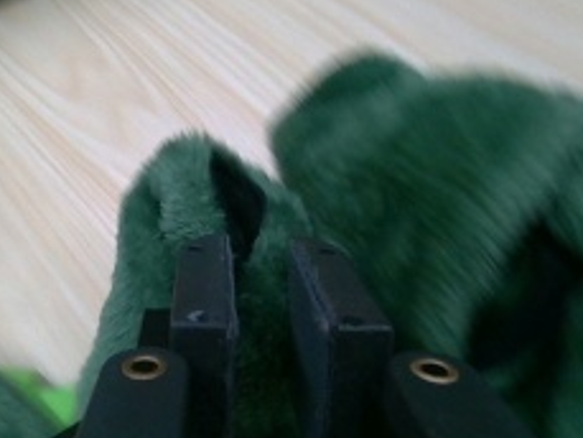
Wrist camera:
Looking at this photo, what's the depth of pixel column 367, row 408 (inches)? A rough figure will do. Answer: 3
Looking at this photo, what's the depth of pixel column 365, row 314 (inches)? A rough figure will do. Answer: 3
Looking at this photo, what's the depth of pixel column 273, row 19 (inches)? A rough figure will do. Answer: 11
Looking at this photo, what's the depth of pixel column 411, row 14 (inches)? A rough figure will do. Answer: 11
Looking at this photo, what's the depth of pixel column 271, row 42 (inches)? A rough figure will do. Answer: 10
